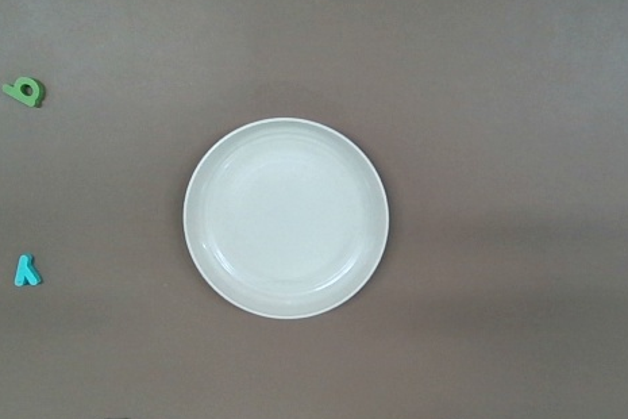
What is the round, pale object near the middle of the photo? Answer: A plate
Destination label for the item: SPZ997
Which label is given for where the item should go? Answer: The item should go to the place labelled SPZ997.
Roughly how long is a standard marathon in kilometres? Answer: About 42 kilometres
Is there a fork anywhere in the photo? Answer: No, there isn't.
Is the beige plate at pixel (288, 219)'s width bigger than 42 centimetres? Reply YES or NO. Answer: NO.
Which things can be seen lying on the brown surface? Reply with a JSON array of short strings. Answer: ["off-white plate", "green letter", "turquoise letter"]
